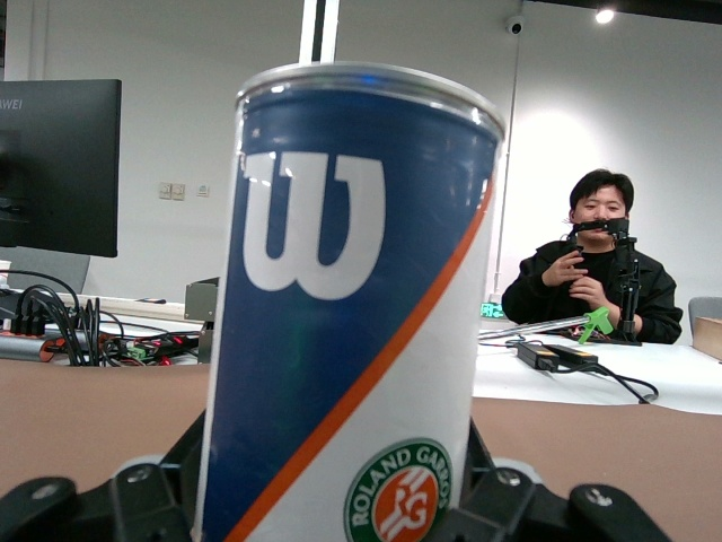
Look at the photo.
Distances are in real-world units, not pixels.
how far apart pixel (536, 410) and pixel (355, 226)
Reply in plain English. Answer: Around 53.8 cm, point to point.
Estimate depth: pixel (191, 332). Reply in plain English. Answer: 77.0 cm from the camera.
In this picture, how far from the camera is pixel (411, 471)? Reply in plain English. Answer: Close to 9.7 cm.
